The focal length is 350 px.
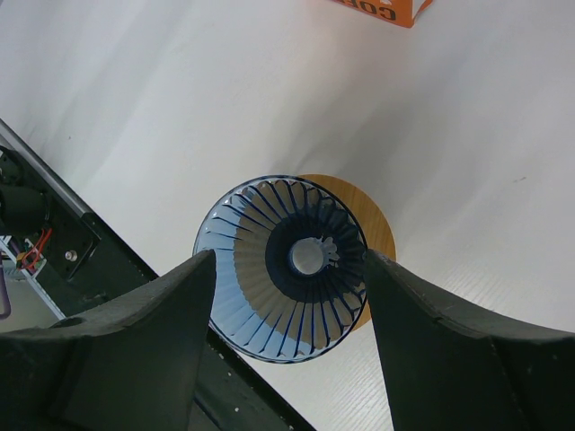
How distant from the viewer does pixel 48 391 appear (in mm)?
53

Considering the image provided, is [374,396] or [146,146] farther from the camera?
[146,146]

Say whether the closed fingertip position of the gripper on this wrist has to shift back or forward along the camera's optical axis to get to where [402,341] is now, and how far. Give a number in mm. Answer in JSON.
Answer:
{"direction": "back", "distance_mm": 52}

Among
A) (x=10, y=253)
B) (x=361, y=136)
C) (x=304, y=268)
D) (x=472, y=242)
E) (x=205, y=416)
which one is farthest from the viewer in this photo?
(x=10, y=253)

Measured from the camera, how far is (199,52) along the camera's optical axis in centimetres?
40.6

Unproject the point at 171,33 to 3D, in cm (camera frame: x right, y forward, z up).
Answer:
(-14.5, 41.9, 22.2)

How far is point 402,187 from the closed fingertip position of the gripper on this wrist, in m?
0.223

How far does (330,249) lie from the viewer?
239 mm

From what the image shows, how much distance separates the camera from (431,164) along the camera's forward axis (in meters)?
0.332

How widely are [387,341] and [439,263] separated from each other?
0.784 ft

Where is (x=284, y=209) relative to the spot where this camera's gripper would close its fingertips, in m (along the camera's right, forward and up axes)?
(-0.003, 0.063, 0.022)

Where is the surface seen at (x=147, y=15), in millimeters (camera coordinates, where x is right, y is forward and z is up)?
(-178, 429, 250)

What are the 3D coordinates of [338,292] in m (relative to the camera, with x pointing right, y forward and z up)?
(0.031, 0.230, -0.048)

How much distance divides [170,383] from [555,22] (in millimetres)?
404

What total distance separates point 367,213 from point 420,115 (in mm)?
150

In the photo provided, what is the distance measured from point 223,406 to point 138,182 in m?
0.276

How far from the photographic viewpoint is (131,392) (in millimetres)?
72

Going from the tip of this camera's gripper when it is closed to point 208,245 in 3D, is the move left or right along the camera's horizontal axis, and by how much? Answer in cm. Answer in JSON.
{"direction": "left", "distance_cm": 4.4}

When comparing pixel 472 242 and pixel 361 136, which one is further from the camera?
pixel 361 136

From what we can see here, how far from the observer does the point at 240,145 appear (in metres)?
0.388

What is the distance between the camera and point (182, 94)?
411mm

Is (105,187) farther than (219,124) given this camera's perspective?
Yes

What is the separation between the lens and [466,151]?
1.062ft

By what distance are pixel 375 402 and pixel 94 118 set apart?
0.467 m

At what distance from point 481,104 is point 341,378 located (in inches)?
11.61

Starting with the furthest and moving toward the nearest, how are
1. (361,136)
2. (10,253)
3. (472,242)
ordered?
1. (10,253)
2. (361,136)
3. (472,242)

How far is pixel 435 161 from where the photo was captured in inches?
13.03
